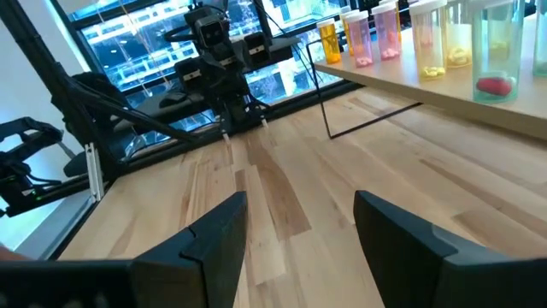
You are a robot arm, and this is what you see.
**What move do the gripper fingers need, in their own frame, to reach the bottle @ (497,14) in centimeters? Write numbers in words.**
Eleven centimetres right; eight centimetres up; seven centimetres forward

